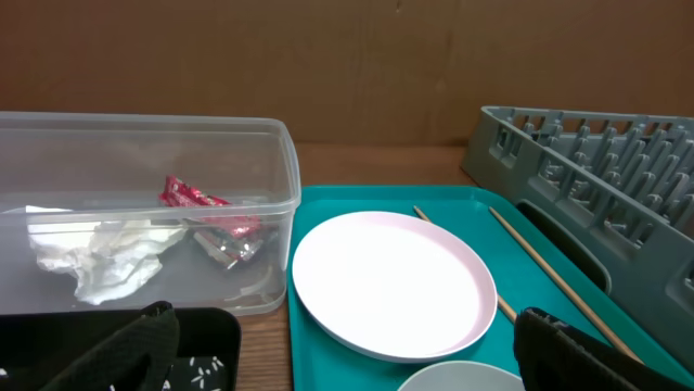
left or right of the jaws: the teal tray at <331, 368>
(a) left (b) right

a

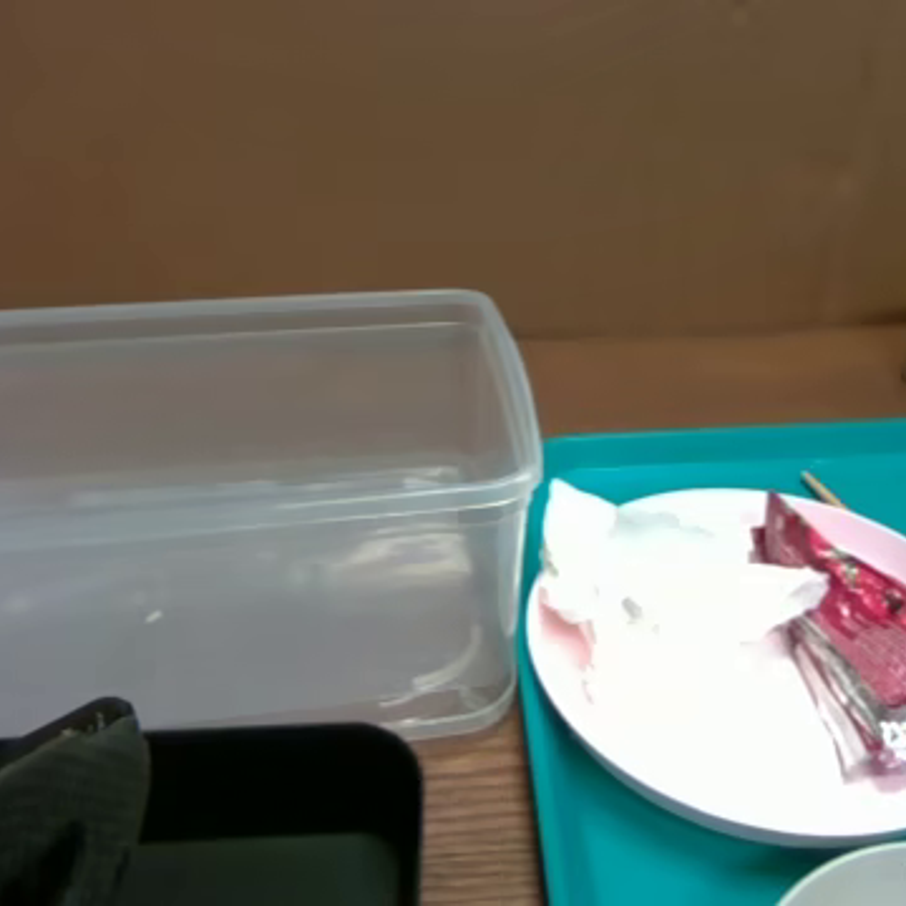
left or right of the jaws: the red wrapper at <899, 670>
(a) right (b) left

a

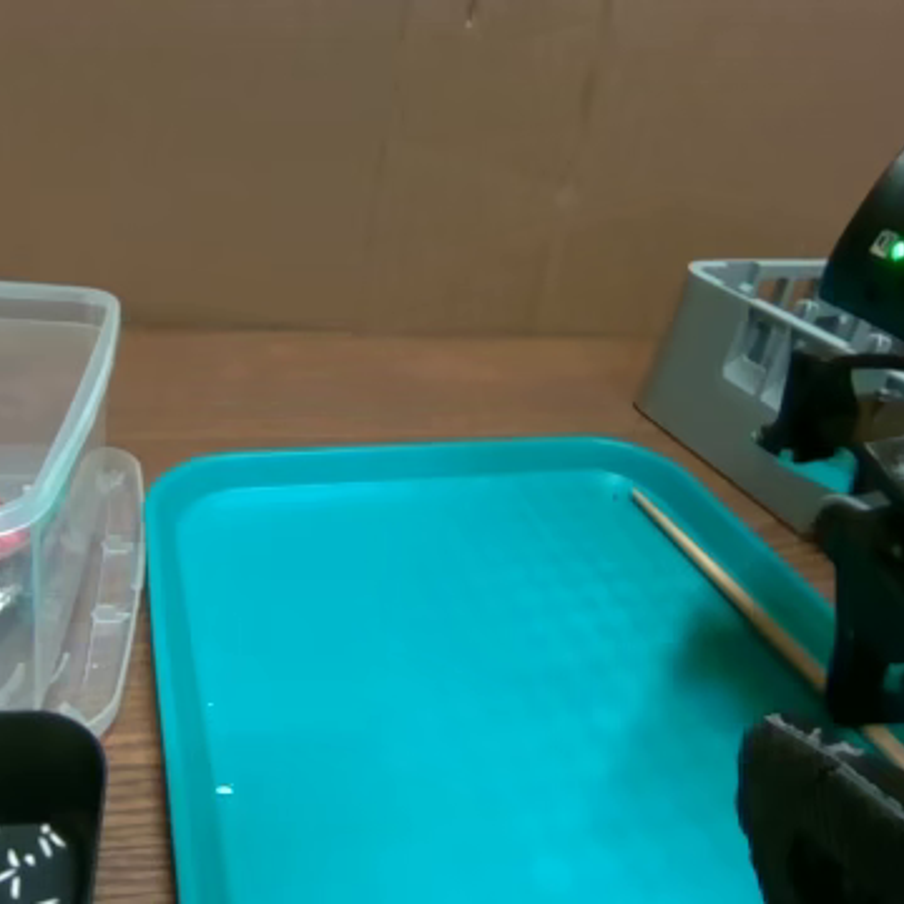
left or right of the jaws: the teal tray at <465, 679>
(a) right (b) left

a

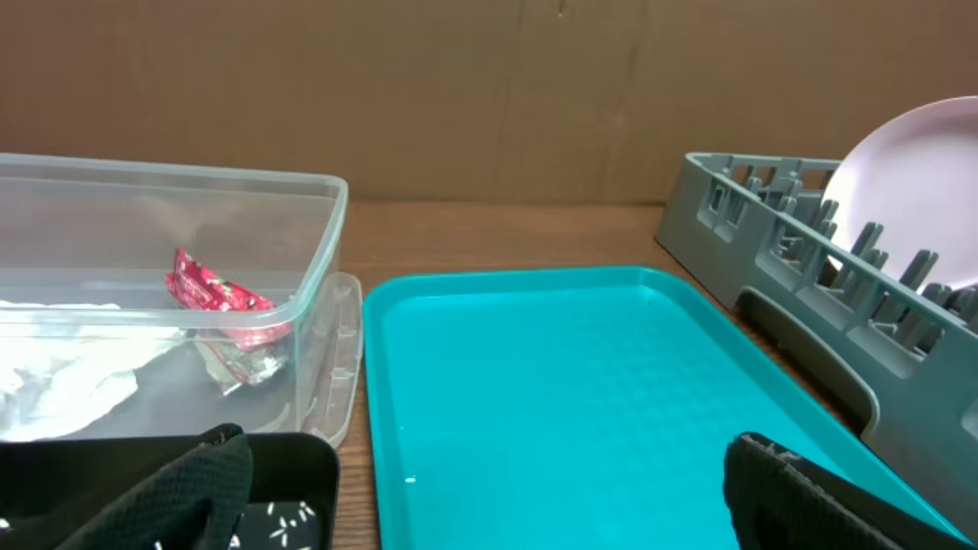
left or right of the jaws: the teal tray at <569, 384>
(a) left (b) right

b

